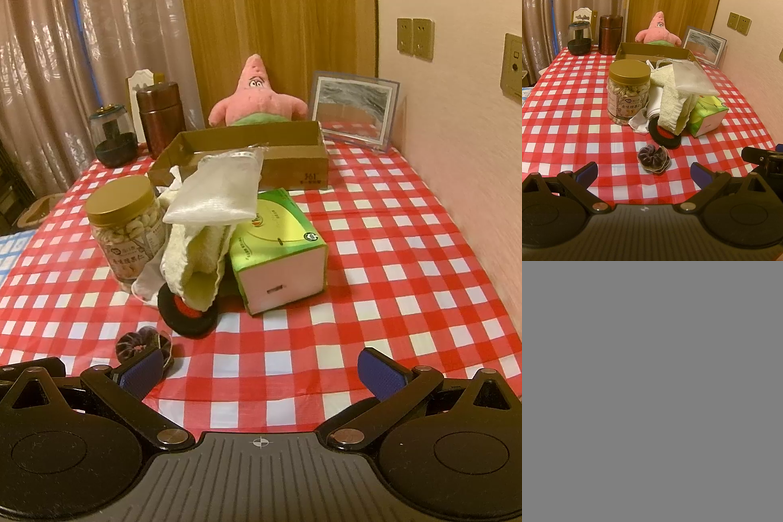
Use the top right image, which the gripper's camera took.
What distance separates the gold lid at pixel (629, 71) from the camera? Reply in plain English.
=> That's 28.9 cm.
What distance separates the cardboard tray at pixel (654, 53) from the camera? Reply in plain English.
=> That's 64.7 cm.
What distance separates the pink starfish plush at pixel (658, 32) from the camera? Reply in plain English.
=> That's 59.0 cm.
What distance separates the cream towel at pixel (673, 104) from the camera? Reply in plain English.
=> That's 31.3 cm.
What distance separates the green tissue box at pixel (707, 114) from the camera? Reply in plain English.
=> That's 31.2 cm.
